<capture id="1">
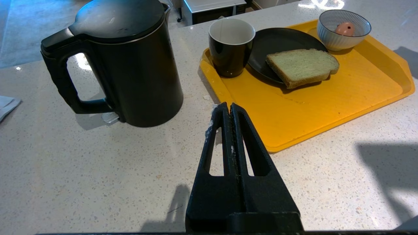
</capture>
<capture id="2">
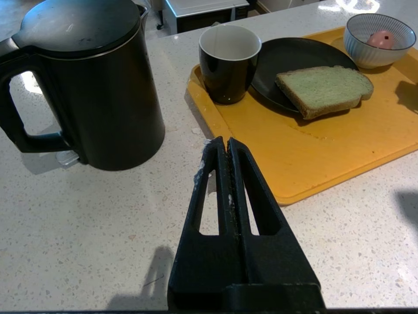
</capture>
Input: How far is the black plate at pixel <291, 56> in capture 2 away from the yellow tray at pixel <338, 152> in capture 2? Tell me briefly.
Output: Best guess: 0.218m.
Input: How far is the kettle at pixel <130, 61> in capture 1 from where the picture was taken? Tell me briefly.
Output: Its depth is about 0.283m.
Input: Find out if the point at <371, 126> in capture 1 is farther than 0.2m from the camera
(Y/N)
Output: Y
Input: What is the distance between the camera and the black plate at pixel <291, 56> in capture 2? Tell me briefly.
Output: Its depth is about 0.541m.
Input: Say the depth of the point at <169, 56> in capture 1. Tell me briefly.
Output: That's 0.331m.
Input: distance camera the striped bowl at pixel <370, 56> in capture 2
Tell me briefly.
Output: Maybe 0.502m.
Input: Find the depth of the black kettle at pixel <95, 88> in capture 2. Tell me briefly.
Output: Around 0.283m.
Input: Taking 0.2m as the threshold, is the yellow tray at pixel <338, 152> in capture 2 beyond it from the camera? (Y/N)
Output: Y
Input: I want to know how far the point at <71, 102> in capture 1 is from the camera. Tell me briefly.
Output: I'd estimate 0.313m.
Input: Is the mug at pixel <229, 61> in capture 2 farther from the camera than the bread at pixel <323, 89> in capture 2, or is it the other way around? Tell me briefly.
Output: The bread, by depth.
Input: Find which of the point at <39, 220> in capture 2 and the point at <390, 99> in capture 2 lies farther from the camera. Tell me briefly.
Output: Looks like the point at <390, 99> in capture 2.
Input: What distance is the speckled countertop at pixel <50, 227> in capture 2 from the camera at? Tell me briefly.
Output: About 0.344m.
